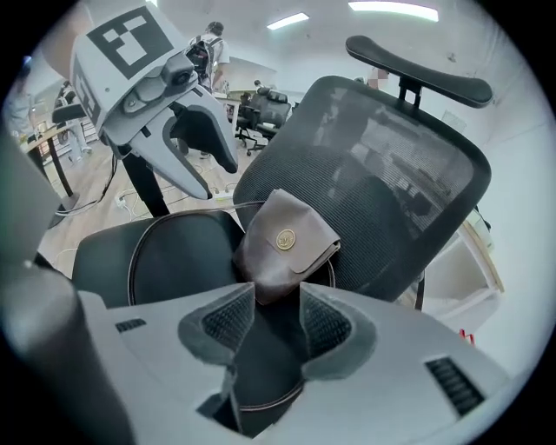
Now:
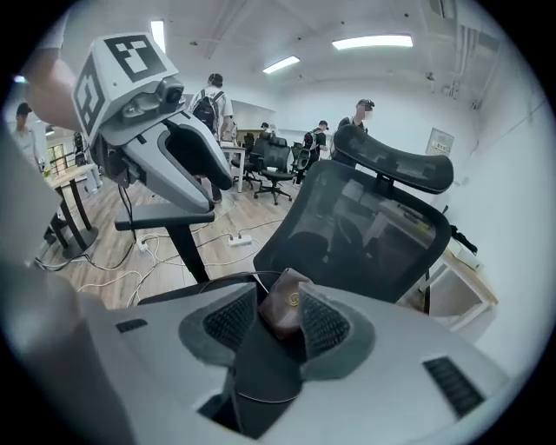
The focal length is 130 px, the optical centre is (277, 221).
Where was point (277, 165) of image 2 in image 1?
[275, 122]
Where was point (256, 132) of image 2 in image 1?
[254, 92]
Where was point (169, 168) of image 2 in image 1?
moved
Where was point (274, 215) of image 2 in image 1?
hidden
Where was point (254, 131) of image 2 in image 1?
[252, 91]
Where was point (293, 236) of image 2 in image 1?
[288, 154]
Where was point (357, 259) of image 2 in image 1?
[384, 181]
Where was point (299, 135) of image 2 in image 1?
[301, 96]
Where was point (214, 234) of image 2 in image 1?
hidden
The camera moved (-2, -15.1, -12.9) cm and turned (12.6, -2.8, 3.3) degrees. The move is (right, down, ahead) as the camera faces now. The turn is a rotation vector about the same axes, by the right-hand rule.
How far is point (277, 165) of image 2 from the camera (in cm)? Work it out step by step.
In image 1: (275, 122)
Lens distortion: too large to triangulate
Depth ≈ 221.1 cm
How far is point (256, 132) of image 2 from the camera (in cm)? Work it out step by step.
In image 1: (254, 92)
Lens distortion: too large to triangulate
Depth ≈ 446.1 cm
